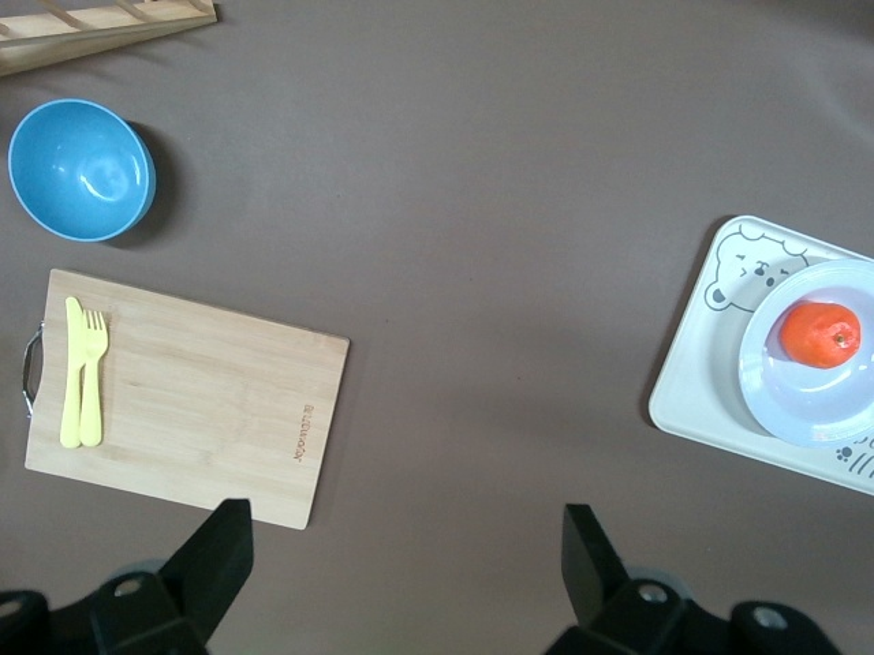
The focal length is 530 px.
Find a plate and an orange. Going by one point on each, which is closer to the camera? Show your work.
Plate: pixel (809, 405), depth ≈ 63.9 cm
Orange: pixel (821, 333), depth ≈ 57.4 cm
Depths: 57.4 < 63.9
Closer: orange
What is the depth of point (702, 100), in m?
0.576
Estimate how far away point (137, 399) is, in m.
0.598
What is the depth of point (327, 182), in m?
0.575
